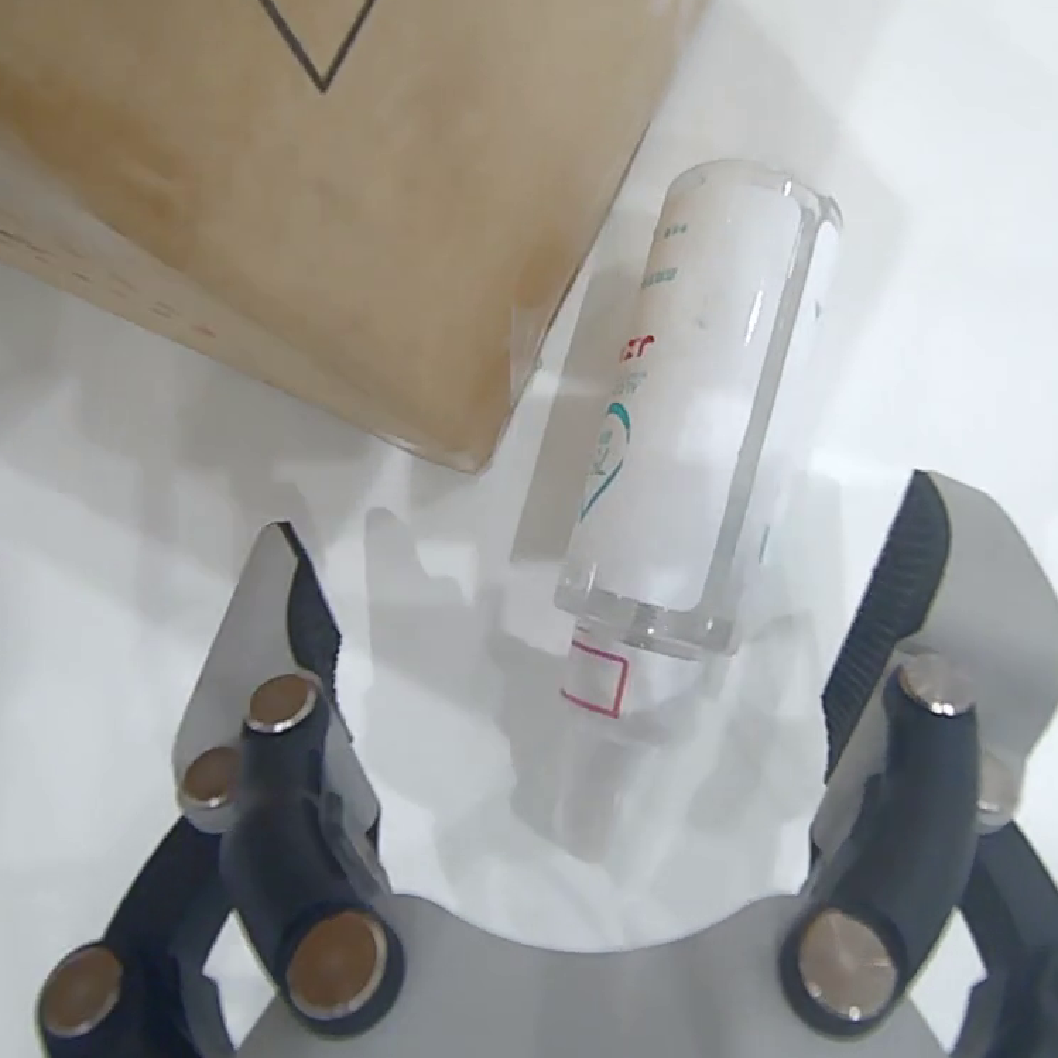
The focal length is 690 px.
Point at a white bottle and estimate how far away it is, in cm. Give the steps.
Pixel: (711, 410)
Edge pixels: (604, 426), (789, 477)
Span in the image = √((789 − 604)² + (477 − 426)²) = 192 px
Physical span ≈ 3.9 cm
Depth = focal length × physical span / span in the image = 690 × 3.9 / 192 = 14.0 cm
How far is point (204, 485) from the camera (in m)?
0.181
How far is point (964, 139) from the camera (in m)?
0.171
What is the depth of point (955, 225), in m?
0.169
